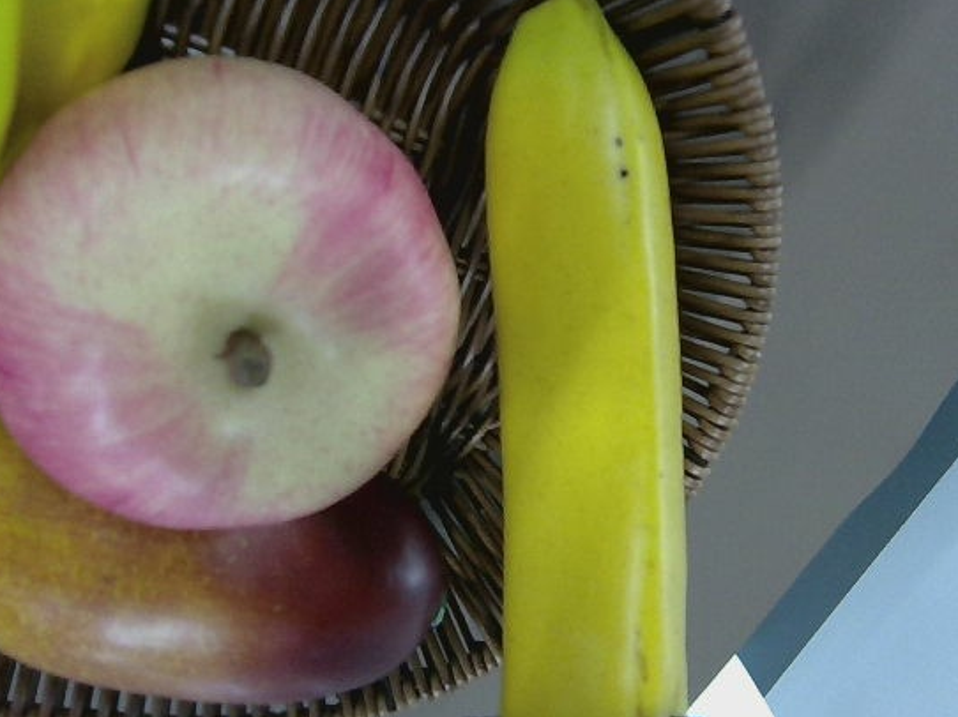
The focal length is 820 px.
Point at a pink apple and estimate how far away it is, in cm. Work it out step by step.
Location: (216, 279)
Opposite edges: (53, 477), (368, 122)
Size in pixels = sqrt((368 - 53)^2 + (477 - 122)^2) = 475 px
True size: about 7.9 cm
Distance = focal length * true size / size in pixels = 820 * 7.9 / 475 = 13.6 cm
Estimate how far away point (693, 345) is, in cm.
21.2
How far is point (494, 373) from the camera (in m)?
0.22
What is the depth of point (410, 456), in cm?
22.6
